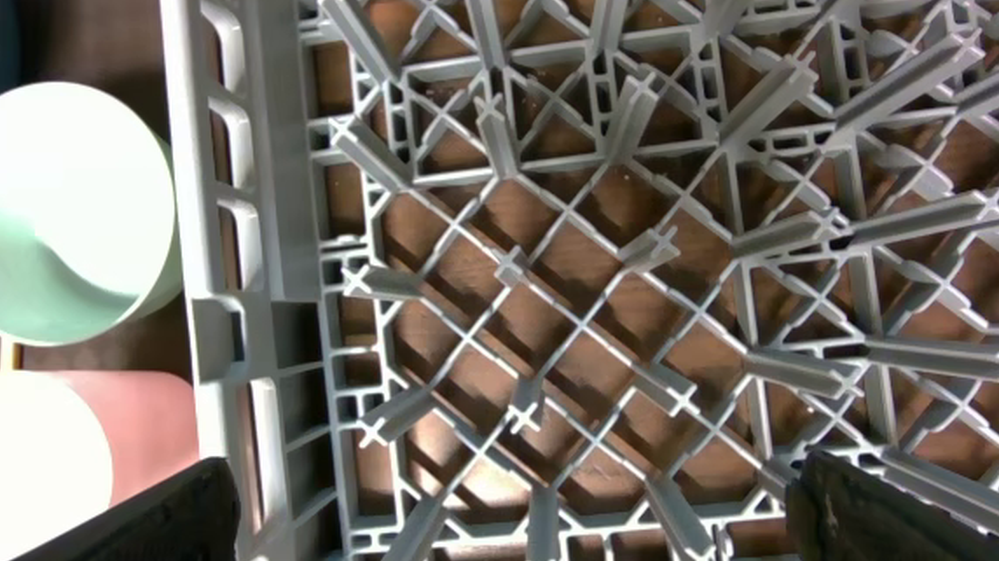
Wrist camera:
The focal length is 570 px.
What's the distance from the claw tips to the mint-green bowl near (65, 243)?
31.6 centimetres.
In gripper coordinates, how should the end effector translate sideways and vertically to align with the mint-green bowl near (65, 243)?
Left 23.5 centimetres; down 2.7 centimetres.
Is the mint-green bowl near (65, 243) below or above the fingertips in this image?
Above.
